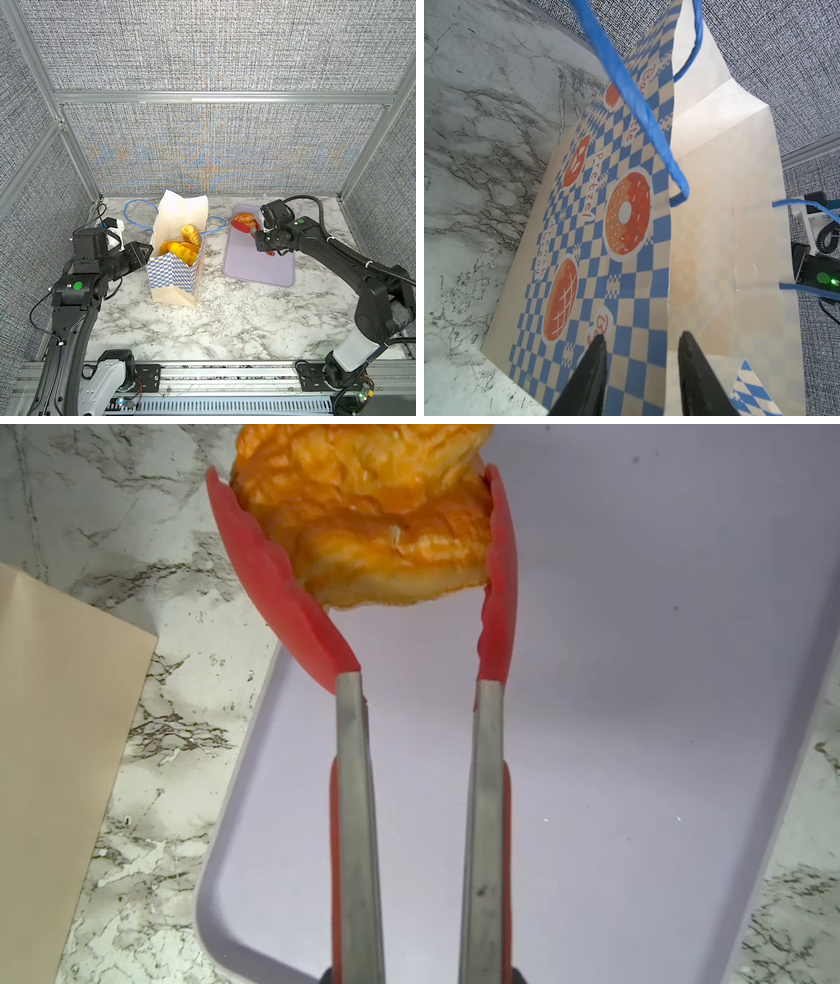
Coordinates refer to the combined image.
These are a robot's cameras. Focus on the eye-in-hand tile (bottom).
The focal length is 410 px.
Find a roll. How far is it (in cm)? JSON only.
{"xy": [368, 501], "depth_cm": 12.5}
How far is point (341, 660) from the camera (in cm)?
10.2
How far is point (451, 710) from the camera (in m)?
0.23
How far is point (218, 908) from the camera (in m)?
0.23
